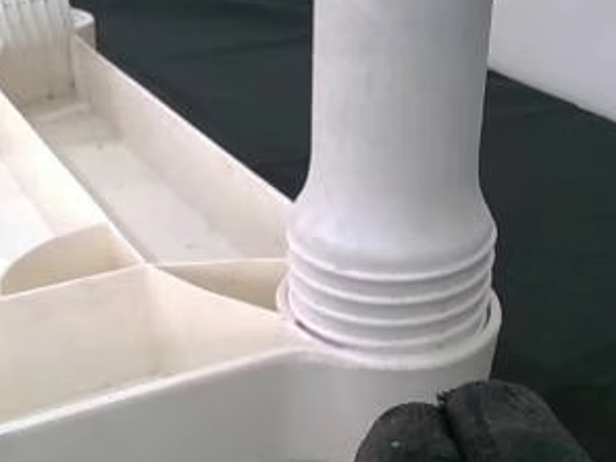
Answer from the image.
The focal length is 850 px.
### In three-dimensional space, how far apart are the spot at pixel x=263, y=327 and the spot at pixel x=298, y=252?
~2.3 centimetres

### Looking at this photo, what's the depth of the spot at pixel x=304, y=204?
~20.3 centimetres

### Looking at this photo, is the spot at pixel x=298, y=252 farther from the camera than the spot at pixel x=88, y=127? Write 1 for yes and 0 for no.
0

### How far off is the spot at pixel x=186, y=211 from whoever took this picture?
~35.9 centimetres

### Could you estimate how far the spot at pixel x=510, y=406 is from the camera?
~8.3 centimetres

### The spot at pixel x=225, y=346 is how far from the camera?
~22.2 centimetres

### How far is the spot at pixel x=263, y=327 from where the picture was taken?
~21.4 centimetres

